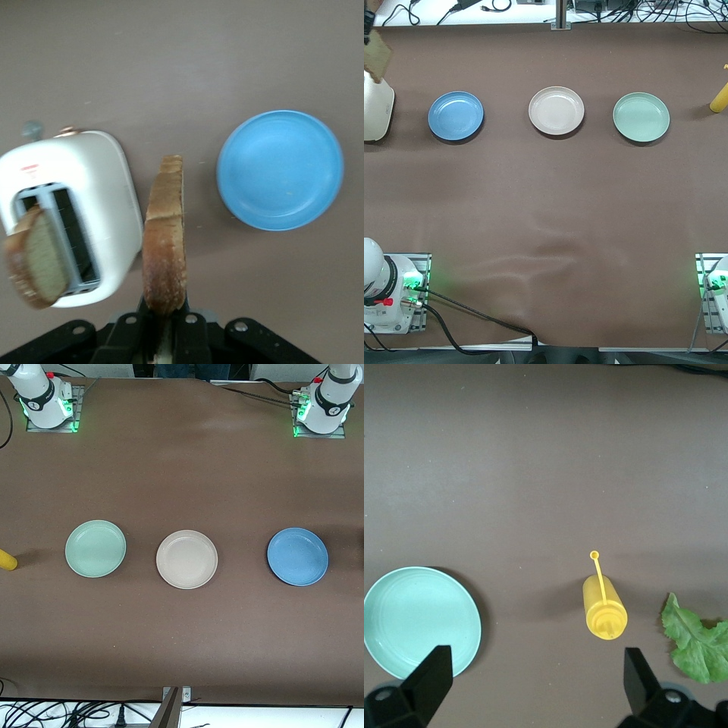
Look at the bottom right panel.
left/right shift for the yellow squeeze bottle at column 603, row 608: 62mm to the right.
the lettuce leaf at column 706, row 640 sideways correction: 246mm to the right.
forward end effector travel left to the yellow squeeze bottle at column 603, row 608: 164mm.
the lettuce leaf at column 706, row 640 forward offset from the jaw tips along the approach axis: 283mm.
